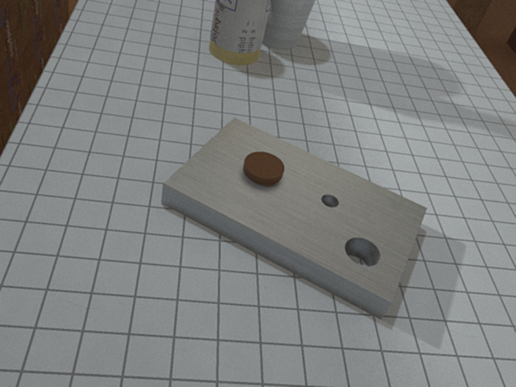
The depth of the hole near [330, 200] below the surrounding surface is 11 mm.
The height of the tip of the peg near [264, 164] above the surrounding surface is 6 mm.
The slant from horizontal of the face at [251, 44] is 90°.
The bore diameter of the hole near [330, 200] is 14 mm.
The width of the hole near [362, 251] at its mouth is 27 mm.
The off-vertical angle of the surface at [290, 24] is 7°.
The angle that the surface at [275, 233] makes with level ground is 0°.
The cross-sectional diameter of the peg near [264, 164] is 33 mm.
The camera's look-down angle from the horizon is 43°.
